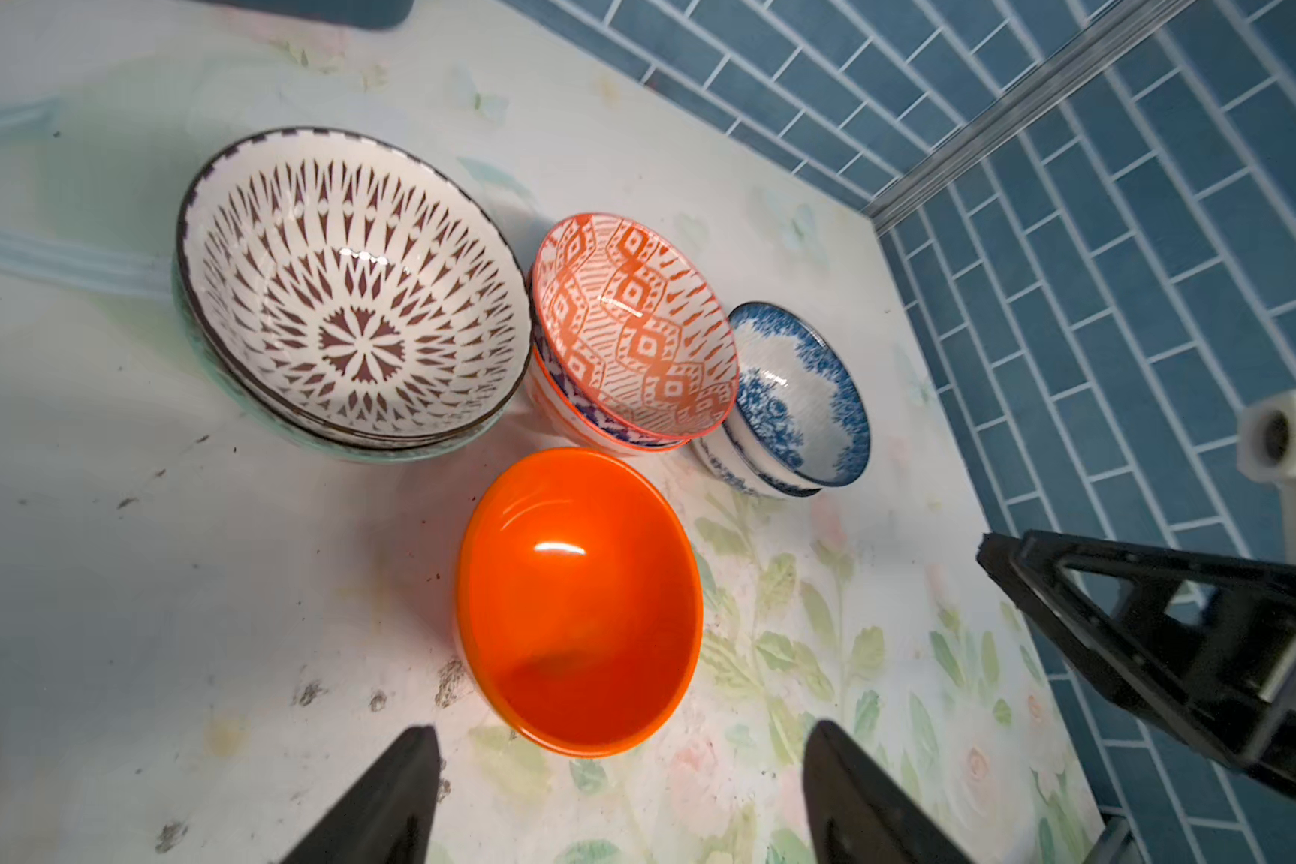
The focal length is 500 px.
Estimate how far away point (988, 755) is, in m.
0.42
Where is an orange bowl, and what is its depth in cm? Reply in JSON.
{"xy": [577, 580], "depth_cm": 24.3}
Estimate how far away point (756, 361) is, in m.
0.34
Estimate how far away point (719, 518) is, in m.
0.33
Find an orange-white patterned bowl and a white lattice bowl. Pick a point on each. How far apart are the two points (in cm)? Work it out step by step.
Orange-white patterned bowl: at (628, 308), depth ≈ 28.8 cm
White lattice bowl: at (352, 284), depth ≈ 21.5 cm
Offset across the image ≈ 11.9 cm
Depth offset = 28.8 − 21.5 = 7.3 cm
Distance = √(offset across the image² + depth offset²) = √(11.9² + 7.3²) = 14.0 cm
